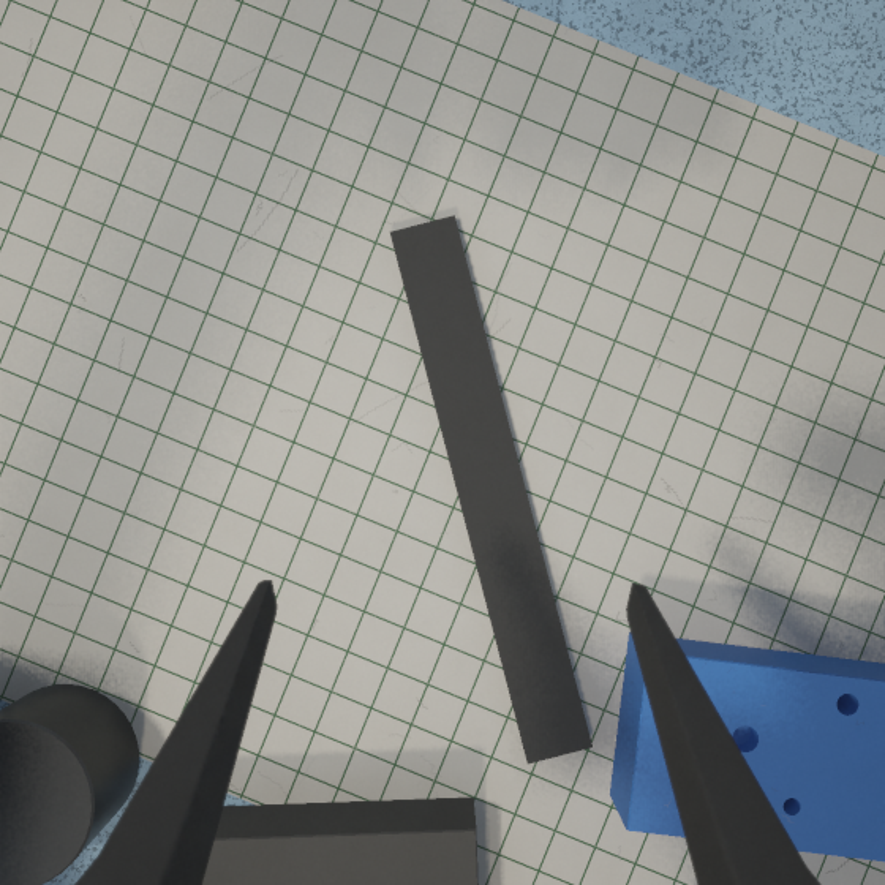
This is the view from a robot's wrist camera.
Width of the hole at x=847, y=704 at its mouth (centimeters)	0.8 centimetres
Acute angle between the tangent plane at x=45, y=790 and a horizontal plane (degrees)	0°
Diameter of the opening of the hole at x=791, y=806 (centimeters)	0.6 centimetres
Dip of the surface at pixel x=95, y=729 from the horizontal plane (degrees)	90°
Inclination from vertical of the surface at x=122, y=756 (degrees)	0°
